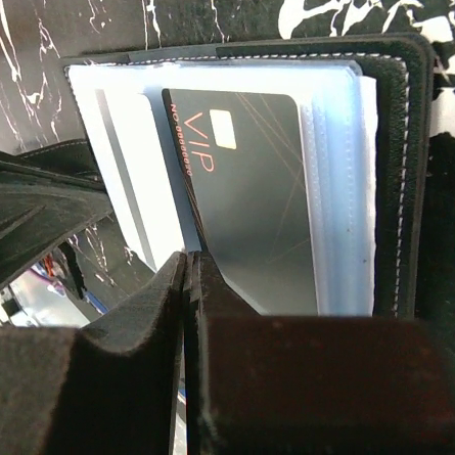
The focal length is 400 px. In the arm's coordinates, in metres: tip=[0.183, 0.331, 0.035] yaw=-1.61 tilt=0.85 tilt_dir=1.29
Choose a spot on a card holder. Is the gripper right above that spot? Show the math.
Card holder: at (398, 60)
Going straight down, the gripper lands at: (205, 247)
Gap right in the image ≈ 0.048 m
Gap up in the image ≈ 0.083 m
Image right, in the arm's axes = (cos(yaw), sin(yaw)) = (cos(-1.61), sin(-1.61)) = (-0.039, -0.999)
Image up, in the arm's axes = (-sin(yaw), cos(yaw)) = (0.999, -0.039)
Move = gap right × image right + gap up × image up = 0.048 × (-0.039, -0.999) + 0.083 × (0.999, -0.039) = (0.081, -0.051) m
New position = tip + move = (0.183, 0.331) + (0.081, -0.051) = (0.264, 0.280) m
Length of the move = √(0.081² + (-0.051)²) = 0.096 m
Lined up (within 0.02 m)? 0.096 ≥ 0.02, so no
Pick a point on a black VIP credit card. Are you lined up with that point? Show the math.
Black VIP credit card: at (239, 142)
Going straight down, the gripper lands at: (205, 247)
Gap right in the image ≈ 0.015 m
Gap up in the image ≈ 0.054 m
Image right, in the arm's axes = (cos(yaw), sin(yaw)) = (cos(-1.61), sin(-1.61)) = (-0.039, -0.999)
Image up, in the arm's axes = (-sin(yaw), cos(yaw)) = (0.999, -0.039)
Move = gap right × image right + gap up × image up = 0.015 × (-0.039, -0.999) + 0.054 × (0.999, -0.039) = (0.053, -0.017) m
New position = tip + move = (0.183, 0.331) + (0.053, -0.017) = (0.236, 0.314) m
Length of the move = √(0.053² + (-0.017)²) = 0.056 m
Lined up (within 0.02 m)? 0.056 ≥ 0.02, so no
